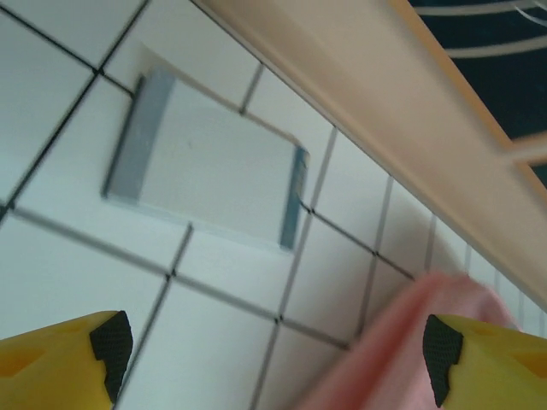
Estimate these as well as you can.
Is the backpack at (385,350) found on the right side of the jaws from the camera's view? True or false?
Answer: True.
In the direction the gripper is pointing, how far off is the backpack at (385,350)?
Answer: Moving straight along its axis, the tool tip reaches the level of the backpack at (385,350) after 5in.
